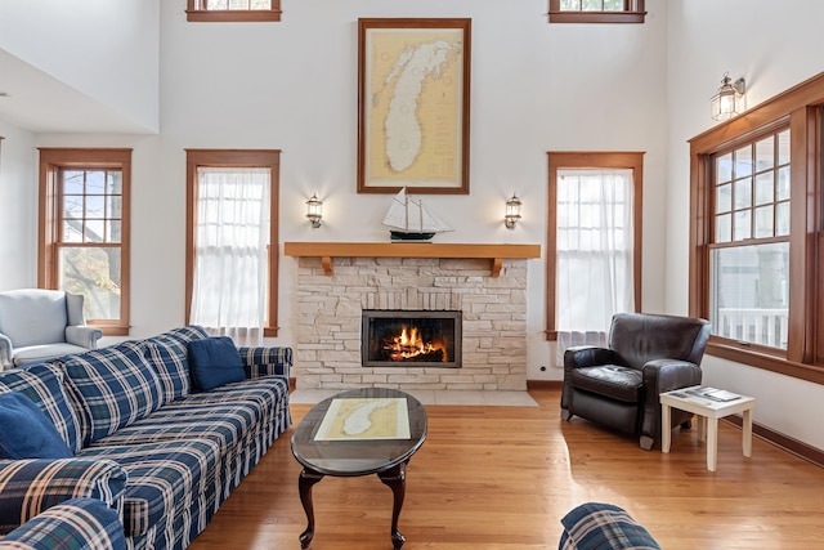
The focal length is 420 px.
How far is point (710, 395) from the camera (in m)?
2.926
